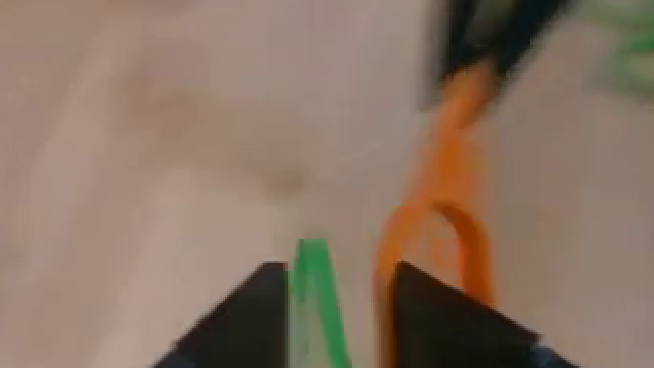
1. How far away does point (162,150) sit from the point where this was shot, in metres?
0.232 m.
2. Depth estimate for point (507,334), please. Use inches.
3.2 in.
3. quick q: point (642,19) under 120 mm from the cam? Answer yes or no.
No.
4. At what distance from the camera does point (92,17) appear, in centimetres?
24.9 cm.
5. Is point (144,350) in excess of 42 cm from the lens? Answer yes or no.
No.
